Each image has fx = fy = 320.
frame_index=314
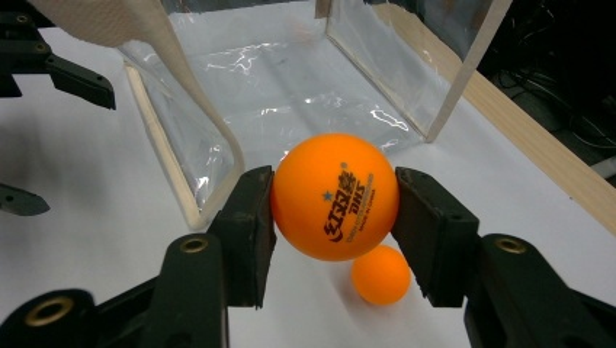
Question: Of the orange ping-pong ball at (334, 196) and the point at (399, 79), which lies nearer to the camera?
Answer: the orange ping-pong ball at (334, 196)

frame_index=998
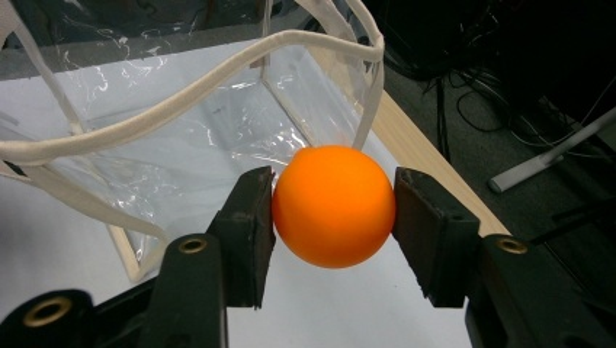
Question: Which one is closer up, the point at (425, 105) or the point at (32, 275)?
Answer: the point at (32, 275)

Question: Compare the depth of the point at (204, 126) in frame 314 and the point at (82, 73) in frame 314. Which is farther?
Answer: the point at (204, 126) in frame 314

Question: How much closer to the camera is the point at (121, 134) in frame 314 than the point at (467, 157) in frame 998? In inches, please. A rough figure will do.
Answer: 42 in

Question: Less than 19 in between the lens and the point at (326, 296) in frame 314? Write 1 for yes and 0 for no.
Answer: 1

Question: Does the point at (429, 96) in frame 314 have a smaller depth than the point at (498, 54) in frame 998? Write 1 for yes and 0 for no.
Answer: 1

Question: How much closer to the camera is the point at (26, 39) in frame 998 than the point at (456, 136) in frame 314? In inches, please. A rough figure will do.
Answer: 4 in

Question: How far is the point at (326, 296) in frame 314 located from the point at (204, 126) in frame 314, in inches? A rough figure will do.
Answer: 7 in

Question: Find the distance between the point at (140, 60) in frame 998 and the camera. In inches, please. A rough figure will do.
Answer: 17 in

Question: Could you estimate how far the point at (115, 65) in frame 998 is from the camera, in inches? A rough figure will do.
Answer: 16 in

